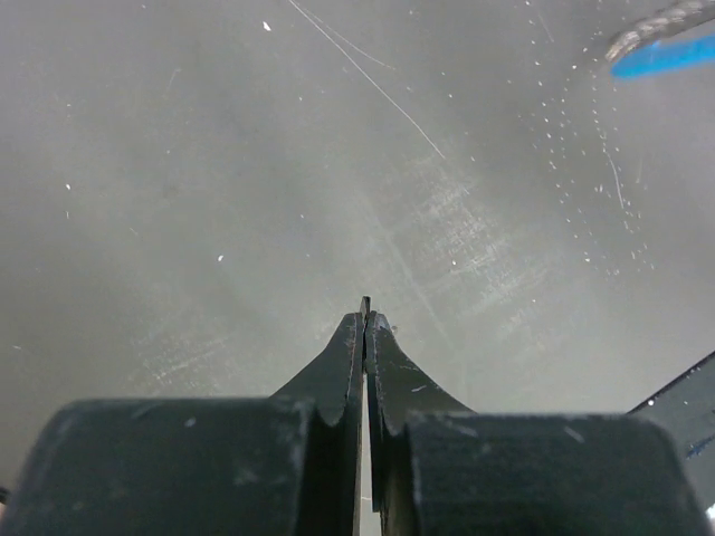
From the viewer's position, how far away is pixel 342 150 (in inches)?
12.20

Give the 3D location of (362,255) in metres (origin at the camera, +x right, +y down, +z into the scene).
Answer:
(-0.001, -0.010, 0.319)

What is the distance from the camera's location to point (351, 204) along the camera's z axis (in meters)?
0.314

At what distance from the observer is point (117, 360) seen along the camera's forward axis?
300 millimetres

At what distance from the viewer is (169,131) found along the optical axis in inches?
11.49

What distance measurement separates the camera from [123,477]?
0.101 feet

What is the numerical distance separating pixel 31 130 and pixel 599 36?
1.340 feet

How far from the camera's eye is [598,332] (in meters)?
0.354

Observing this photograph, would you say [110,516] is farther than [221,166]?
No

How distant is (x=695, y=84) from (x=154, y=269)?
17.25 inches

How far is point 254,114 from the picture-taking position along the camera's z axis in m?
0.299

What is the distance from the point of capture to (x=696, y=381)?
370 millimetres

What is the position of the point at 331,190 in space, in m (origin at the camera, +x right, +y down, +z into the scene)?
(-0.023, -0.056, 0.311)

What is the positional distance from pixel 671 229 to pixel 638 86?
11.8 centimetres

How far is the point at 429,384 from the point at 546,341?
0.295m

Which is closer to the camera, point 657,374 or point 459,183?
point 459,183

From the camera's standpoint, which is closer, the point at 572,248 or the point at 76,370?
the point at 76,370

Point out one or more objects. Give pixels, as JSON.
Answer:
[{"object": "keyring", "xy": [660, 51]}]
